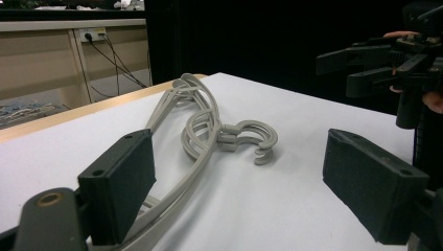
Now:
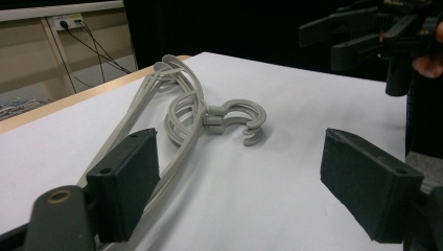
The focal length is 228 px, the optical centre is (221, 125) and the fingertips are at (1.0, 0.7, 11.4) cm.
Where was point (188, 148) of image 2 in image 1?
[204, 163]
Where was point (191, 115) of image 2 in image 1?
[206, 131]
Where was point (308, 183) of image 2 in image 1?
[315, 205]
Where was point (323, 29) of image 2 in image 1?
[339, 60]
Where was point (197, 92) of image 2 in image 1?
[214, 110]
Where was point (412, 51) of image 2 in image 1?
[423, 85]
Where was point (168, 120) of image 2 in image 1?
[185, 134]
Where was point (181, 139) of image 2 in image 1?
[196, 153]
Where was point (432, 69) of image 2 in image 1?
[440, 105]
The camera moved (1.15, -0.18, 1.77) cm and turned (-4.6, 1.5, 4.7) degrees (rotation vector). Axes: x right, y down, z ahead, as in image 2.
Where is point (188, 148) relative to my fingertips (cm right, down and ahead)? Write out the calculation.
Same point in image 1: (204, 163)
Lens distortion: small, but there's too little parallax to triangulate reliably
Depth by eye: about 27.2 cm
Right of the camera = (x - centre x) * depth / focal length = (188 - 221) * 27.2 / 228 = -3.9 cm
Down from the camera = (y - centre y) * depth / focal length = (148 - 125) * 27.2 / 228 = 2.7 cm
Offset = (right, down, depth) - fingertips = (-3.9, 2.7, 27.2) - (1.0, 0.7, 11.4) = (-4.9, 2.0, 15.8) cm
Between the fingers? no
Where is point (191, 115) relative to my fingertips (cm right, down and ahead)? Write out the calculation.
Same point in image 1: (206, 131)
Lens distortion: small
With the camera's turn undone = (206, 131) rotated by (4.6, -1.5, -4.7) degrees = (200, 114)
Shift in x = 200 - 191 = 9 px, too small to triangulate
Depth by eye: about 36.7 cm
Right of the camera = (x - centre x) * depth / focal length = (191 - 221) * 36.7 / 228 = -4.8 cm
Down from the camera = (y - centre y) * depth / focal length = (115 - 125) * 36.7 / 228 = -1.6 cm
Offset = (right, down, depth) - fingertips = (-4.8, -1.6, 36.7) - (1.0, 0.7, 11.4) = (-5.8, -2.3, 25.3) cm
Between the fingers? no
